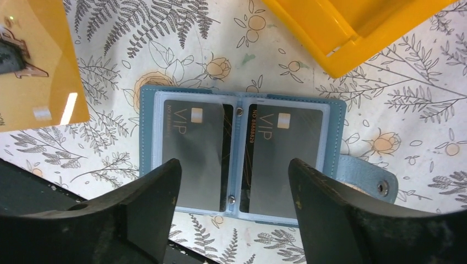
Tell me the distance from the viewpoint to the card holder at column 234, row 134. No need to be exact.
0.18m
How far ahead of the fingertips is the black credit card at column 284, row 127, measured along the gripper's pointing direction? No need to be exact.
0.04m
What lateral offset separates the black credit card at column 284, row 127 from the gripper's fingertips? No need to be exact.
right by 0.04m
